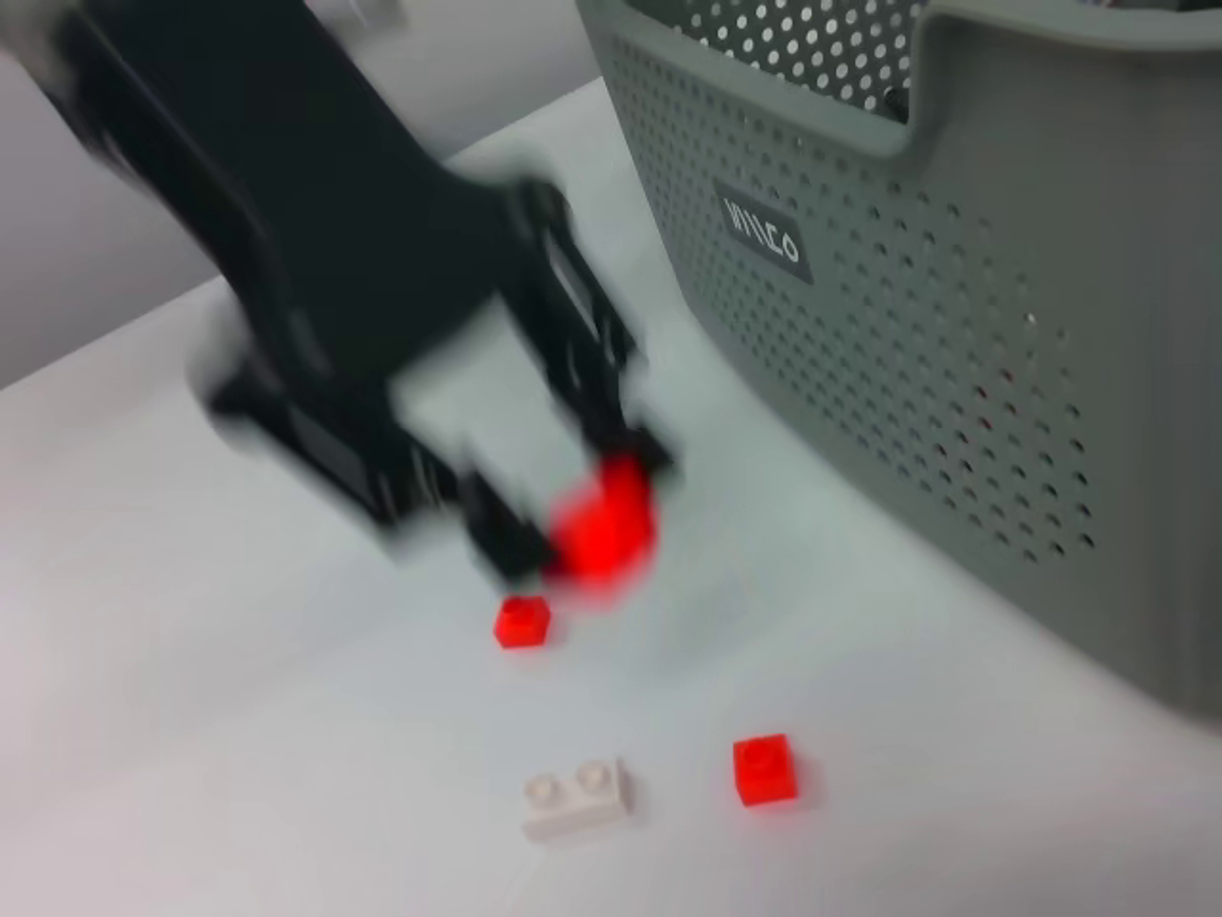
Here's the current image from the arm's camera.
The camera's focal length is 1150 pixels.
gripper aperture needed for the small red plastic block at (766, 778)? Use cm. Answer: 1.6
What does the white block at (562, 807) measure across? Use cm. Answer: 1.5
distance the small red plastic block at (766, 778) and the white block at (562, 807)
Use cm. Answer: 6.2
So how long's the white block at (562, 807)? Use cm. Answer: 3.0
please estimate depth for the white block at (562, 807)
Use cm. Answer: 33.9
